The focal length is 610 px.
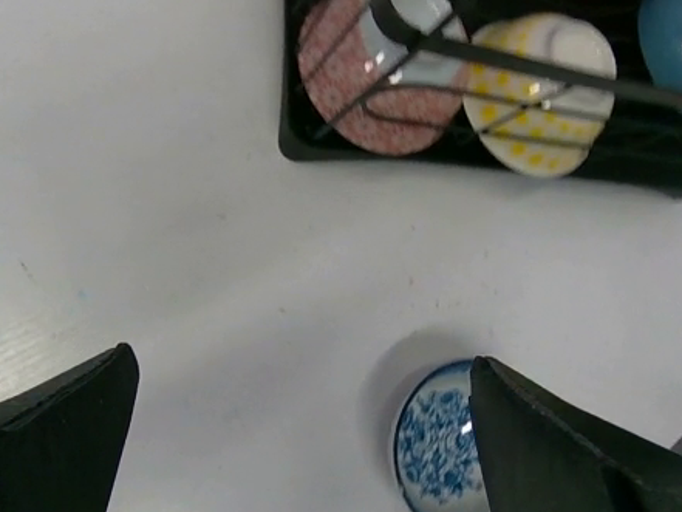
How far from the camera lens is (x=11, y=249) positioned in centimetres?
36.1

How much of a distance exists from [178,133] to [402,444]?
10.36 inches

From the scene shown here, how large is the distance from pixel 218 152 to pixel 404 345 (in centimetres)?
19.2

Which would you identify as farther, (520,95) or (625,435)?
(520,95)

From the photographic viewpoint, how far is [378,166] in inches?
18.41

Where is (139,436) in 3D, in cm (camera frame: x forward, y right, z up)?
(36.7, -12.5, -11.3)

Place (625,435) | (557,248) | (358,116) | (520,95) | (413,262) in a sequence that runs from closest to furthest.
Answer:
(625,435) < (358,116) < (520,95) < (413,262) < (557,248)

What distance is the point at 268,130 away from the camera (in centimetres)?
44.0

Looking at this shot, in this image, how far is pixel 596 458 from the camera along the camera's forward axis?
8.3cm

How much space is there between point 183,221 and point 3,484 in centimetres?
32.6

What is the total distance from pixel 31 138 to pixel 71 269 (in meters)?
0.087

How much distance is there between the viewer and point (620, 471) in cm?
7.7

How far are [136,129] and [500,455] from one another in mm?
352

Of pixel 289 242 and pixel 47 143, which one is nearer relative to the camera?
pixel 47 143

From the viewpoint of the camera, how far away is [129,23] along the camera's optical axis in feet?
1.366

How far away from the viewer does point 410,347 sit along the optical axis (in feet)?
1.471

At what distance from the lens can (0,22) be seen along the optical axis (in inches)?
15.16

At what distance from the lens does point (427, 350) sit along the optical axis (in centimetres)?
45.3

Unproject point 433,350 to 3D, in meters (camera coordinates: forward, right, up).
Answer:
(0.455, 0.070, -0.071)

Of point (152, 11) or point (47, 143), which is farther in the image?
point (152, 11)

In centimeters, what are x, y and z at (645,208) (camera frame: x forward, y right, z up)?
(56.6, 28.1, 4.4)

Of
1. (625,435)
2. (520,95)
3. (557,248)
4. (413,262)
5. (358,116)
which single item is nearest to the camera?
(625,435)
